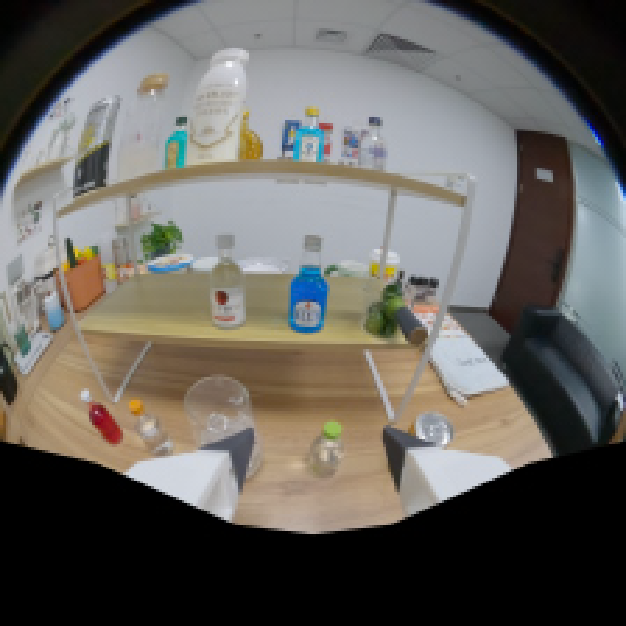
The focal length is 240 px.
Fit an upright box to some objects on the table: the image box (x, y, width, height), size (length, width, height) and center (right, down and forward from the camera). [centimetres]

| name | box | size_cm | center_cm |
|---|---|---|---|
| bottle with orange cap | [129, 400, 44, 56] | [3.9, 2.6, 9.8] | [-20.2, 15.0, 22.7] |
| small jar with green lid | [310, 422, 34, 53] | [3.5, 2.1, 10.2] | [1.5, 16.1, 24.0] |

